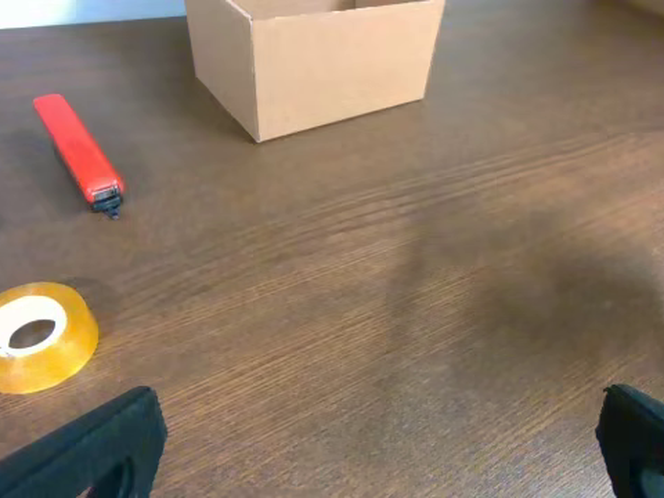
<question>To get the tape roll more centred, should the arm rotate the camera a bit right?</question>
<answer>no</answer>
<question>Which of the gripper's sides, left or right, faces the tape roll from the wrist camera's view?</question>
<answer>left</answer>
